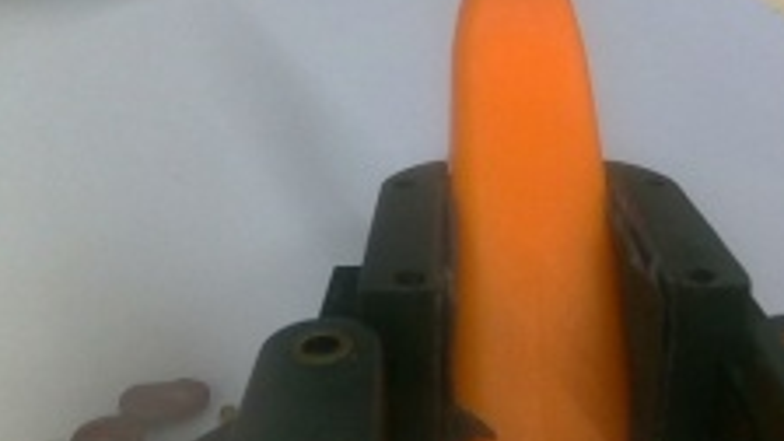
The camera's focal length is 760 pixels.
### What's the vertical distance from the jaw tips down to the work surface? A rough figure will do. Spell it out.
Sixty-eight millimetres

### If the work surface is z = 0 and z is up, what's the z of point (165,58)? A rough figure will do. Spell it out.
Zero millimetres

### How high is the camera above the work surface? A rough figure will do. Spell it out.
One hundred fifty-four millimetres

